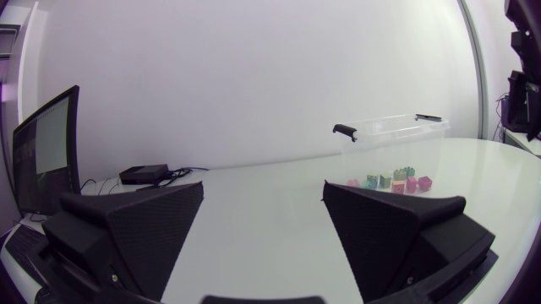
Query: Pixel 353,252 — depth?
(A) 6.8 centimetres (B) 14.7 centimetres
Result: A
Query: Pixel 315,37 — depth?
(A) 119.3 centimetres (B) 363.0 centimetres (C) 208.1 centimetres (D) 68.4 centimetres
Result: D
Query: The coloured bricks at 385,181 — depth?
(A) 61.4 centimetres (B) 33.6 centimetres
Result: B
